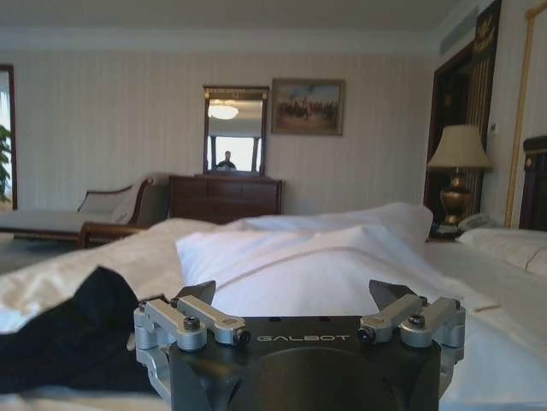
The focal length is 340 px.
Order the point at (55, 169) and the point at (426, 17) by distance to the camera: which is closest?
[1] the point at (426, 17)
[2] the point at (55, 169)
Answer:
[1]
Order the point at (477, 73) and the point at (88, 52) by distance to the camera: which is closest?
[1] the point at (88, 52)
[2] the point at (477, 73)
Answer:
[2]
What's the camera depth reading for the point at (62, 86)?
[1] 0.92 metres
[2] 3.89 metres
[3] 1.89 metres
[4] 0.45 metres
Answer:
[2]
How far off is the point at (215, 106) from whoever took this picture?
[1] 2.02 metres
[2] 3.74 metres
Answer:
[2]
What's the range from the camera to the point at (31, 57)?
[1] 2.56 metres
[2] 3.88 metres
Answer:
[2]
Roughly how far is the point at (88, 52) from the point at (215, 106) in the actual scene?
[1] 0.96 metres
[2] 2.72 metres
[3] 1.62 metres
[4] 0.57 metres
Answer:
[3]
